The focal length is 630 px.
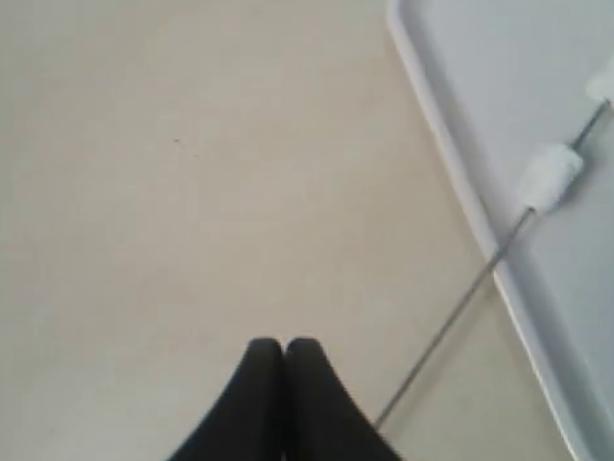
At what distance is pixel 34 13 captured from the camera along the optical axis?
36.4 centimetres

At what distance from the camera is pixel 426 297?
265 millimetres

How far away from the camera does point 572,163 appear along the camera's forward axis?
0.867 ft

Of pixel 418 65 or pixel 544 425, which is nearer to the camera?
pixel 544 425

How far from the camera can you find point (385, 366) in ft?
0.856

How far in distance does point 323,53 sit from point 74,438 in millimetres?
213

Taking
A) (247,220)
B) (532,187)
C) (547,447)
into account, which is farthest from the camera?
(247,220)

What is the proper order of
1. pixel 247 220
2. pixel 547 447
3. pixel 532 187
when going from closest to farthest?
pixel 547 447, pixel 532 187, pixel 247 220

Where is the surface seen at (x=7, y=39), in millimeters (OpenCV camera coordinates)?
(-175, -111, 363)

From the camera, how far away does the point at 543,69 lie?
0.280 m

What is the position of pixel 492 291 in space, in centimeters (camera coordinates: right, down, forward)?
(7.4, 2.4, 26.0)

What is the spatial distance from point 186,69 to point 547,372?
22.1cm

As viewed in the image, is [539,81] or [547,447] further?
[539,81]

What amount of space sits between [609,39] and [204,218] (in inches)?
7.61

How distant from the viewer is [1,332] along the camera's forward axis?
1.008ft

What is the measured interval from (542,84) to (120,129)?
204 mm

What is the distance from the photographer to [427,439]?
0.250 meters

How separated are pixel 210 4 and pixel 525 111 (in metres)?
0.171

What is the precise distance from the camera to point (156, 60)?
33.3cm

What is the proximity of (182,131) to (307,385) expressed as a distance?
0.240m

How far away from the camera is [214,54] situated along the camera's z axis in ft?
1.067

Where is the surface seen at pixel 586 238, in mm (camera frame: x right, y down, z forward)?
(109, 3, 256)

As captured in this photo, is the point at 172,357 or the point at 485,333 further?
the point at 172,357
